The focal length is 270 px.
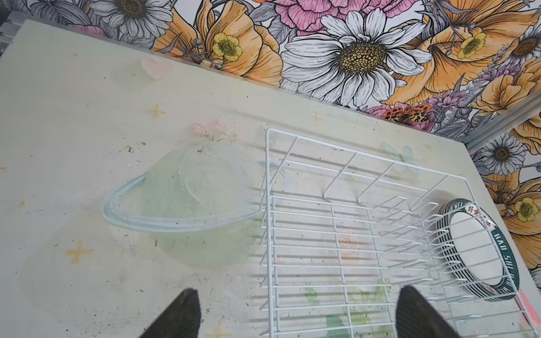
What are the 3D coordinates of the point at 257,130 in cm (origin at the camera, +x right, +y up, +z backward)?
(-2.3, 7.1, -52.9)

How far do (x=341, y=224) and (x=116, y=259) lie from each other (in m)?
0.344

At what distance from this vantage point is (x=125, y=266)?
354 millimetres

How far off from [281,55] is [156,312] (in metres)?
0.464

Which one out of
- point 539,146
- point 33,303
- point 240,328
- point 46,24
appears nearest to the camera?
point 33,303

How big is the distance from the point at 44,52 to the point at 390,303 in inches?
25.98

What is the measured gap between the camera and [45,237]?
341mm

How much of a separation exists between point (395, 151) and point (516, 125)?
44.4 cm

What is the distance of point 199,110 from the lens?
500 mm

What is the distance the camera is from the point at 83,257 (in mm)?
344

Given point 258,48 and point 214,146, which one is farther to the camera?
point 258,48

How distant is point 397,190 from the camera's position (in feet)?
1.981

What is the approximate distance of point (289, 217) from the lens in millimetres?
465

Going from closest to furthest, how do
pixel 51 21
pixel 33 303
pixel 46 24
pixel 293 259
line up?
pixel 33 303 → pixel 293 259 → pixel 46 24 → pixel 51 21

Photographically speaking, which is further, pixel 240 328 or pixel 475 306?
pixel 475 306

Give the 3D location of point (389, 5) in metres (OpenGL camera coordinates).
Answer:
(0.226, 0.291, -0.480)

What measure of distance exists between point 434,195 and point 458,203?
0.059 meters

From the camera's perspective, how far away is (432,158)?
0.724 meters

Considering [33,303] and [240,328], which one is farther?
[240,328]

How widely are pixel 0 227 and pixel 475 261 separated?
2.564 feet

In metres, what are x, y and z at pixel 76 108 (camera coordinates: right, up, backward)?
(-0.275, 0.084, -0.422)

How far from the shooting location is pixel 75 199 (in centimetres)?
36.8

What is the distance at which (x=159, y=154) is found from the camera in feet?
1.427
